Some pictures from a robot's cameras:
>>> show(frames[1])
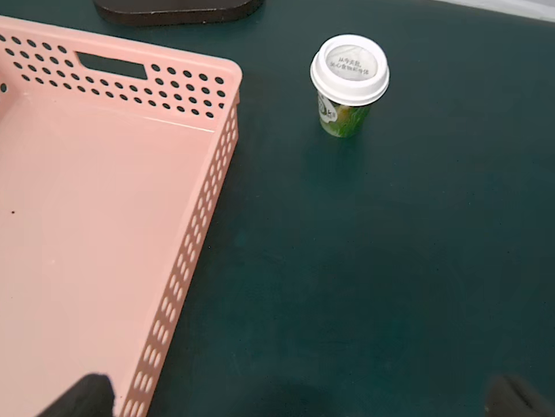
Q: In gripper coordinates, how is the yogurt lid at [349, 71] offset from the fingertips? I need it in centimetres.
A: right 4.9 centimeters, then up 1.0 centimeters, then forward 29.9 centimeters
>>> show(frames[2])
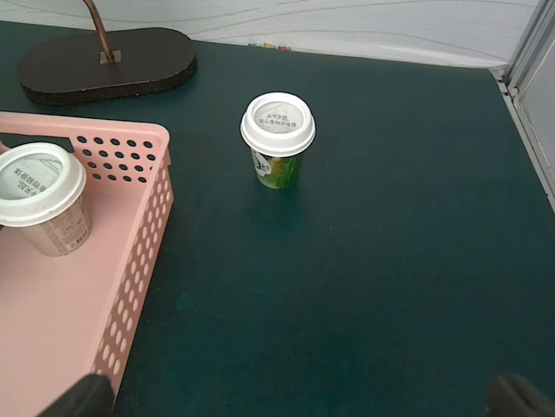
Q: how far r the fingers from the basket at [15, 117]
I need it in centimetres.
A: 36.2 centimeters
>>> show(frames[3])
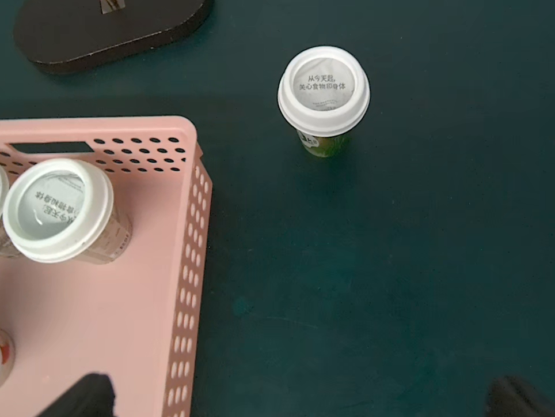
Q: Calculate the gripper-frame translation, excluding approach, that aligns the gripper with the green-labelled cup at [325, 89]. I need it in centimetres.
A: right 2.3 centimeters, then up 0.9 centimeters
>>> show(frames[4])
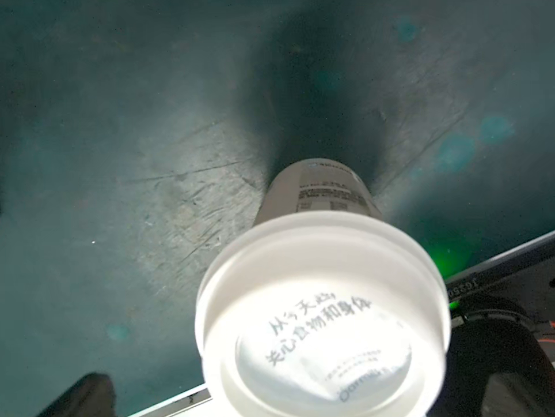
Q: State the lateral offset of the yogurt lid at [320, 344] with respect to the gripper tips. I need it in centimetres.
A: right 0.6 centimeters
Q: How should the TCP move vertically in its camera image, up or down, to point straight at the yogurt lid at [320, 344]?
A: up
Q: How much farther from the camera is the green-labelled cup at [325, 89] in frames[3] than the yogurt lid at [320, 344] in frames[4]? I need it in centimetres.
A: 21.1 centimeters
